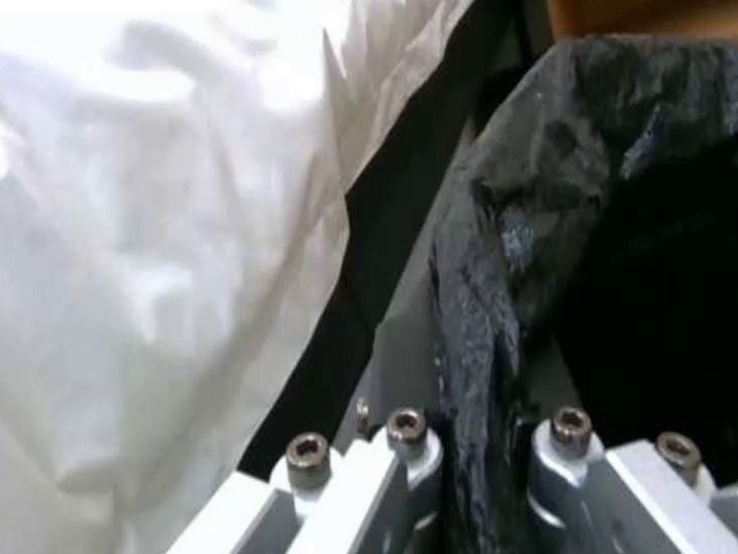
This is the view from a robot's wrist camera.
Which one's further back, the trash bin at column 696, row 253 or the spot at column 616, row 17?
The spot at column 616, row 17 is farther.
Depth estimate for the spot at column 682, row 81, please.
Approximately 13.0 cm.
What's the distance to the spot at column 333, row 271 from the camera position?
35.2 cm from the camera.
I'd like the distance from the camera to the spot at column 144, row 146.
The depth is 24.1 cm.
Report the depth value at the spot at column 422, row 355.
It's 11.1 cm away.
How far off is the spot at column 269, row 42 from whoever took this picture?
The spot at column 269, row 42 sits about 30.7 cm away.
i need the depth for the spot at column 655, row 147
About 13.0 cm from the camera.
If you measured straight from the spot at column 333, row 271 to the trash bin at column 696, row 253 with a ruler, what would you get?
approx 24.0 cm
